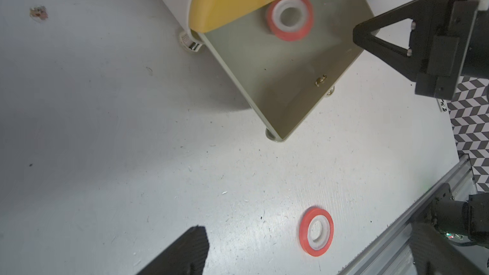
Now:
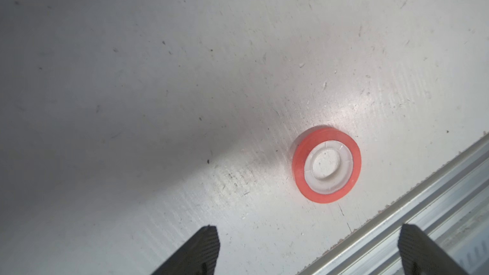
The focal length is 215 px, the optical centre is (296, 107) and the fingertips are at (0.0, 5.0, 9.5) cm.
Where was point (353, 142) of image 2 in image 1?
[330, 218]
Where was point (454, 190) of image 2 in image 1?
[377, 261]
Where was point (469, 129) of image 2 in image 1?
[380, 222]
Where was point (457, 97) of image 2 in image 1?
[373, 201]
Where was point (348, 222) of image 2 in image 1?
out of view
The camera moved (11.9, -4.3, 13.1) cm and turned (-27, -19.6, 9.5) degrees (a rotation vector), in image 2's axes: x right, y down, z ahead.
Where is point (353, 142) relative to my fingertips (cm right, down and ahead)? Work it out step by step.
Match in image 1: (330, 218)
Lens distortion: small
With the camera's turn undone = (330, 218) rotated by (27, 19.6, -9.5) degrees = (415, 101)
Disparity in x = 415 - 353 = 62 px
Pixels from centre = 415 - 296 = 119 px
Depth = (focal length * move right - pixels from centre * move ahead) / disparity = (215 * 11.9 - 119 * 13.1) / 62 = (2558.5 - 1558.9) / 62 = 999.6 / 62 = 16.1 cm
Right of the camera = (x - centre x) * depth / focal length = (353 - 296) * 16.1 / 215 = 4.3 cm
Down from the camera = (y - centre y) * depth / focal length = (142 - 107) * 16.1 / 215 = 2.6 cm
From the fingertips = (right, down, depth) - fingertips = (4.3, 2.6, 16.1) - (0.0, 5.0, 9.5) = (4.3, -2.4, 6.6) cm
Would the fingertips close on that exact spot? no
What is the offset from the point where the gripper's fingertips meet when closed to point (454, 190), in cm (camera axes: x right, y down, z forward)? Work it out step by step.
Match in image 1: (377, 261)
Lens distortion: small, but non-square pixels can throw off triangulation
Estimated depth: about 21.3 cm
Right of the camera: about 15.6 cm
Down from the camera: about 7.6 cm
From the fingertips = (right, down, depth) - fingertips = (15.6, 7.6, 21.3) - (0.0, 5.0, 9.5) = (15.6, 2.6, 11.8) cm
Would the fingertips close on that exact spot? no
